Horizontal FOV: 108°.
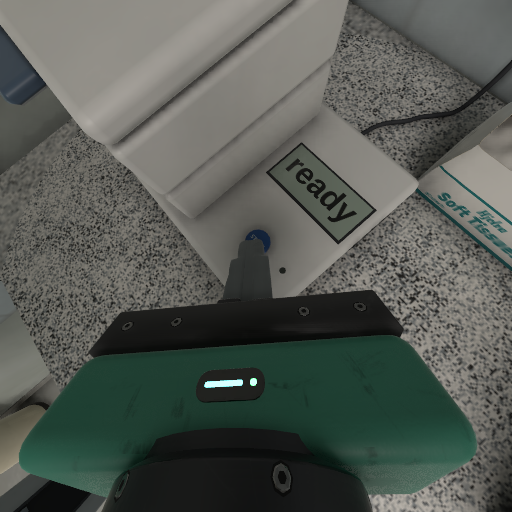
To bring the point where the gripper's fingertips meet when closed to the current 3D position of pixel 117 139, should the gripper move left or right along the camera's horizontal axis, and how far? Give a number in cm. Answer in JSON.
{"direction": "left", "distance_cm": 7.4}

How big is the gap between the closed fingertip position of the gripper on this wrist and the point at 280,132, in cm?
13.3

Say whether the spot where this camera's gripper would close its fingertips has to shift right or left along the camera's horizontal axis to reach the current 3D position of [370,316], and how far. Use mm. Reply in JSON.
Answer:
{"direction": "right", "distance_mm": 43}

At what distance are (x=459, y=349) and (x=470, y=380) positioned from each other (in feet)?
0.108

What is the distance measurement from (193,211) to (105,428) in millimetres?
181

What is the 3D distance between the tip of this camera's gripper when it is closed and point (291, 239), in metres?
0.056

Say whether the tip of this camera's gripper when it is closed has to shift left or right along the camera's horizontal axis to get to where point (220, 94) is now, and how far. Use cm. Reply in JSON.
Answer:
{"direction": "left", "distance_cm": 2.0}

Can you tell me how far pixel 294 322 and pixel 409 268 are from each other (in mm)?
243

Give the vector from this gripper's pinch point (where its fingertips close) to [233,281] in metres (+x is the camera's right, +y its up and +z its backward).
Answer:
(-0.010, -0.021, 0.053)

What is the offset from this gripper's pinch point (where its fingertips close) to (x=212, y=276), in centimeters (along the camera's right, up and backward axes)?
(-5.6, -3.4, -8.8)

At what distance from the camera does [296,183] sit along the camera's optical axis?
208mm

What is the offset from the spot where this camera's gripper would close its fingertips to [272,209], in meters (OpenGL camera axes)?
(0.022, 0.047, -0.043)

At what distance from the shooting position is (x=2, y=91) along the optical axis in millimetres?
103

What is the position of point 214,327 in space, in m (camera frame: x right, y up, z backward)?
(-0.016, -0.027, -0.069)

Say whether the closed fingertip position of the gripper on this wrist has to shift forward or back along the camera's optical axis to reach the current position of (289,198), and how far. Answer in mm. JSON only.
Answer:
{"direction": "forward", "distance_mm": 44}

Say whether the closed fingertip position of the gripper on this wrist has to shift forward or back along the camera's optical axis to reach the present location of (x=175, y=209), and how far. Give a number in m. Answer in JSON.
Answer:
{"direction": "forward", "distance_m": 0.054}

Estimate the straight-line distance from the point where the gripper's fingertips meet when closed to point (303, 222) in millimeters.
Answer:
74

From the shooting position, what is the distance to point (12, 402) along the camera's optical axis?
107.8 centimetres

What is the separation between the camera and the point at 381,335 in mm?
60

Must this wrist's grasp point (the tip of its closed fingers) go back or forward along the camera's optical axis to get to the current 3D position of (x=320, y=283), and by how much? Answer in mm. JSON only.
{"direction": "forward", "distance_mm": 74}
